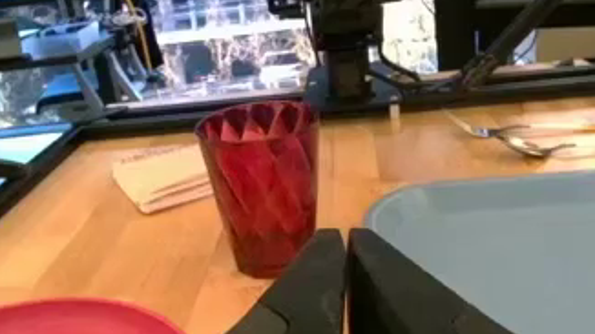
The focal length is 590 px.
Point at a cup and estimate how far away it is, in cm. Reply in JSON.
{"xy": [274, 168], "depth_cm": 42.7}
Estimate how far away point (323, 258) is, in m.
0.092
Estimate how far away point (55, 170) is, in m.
0.749
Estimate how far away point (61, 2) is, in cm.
324.5
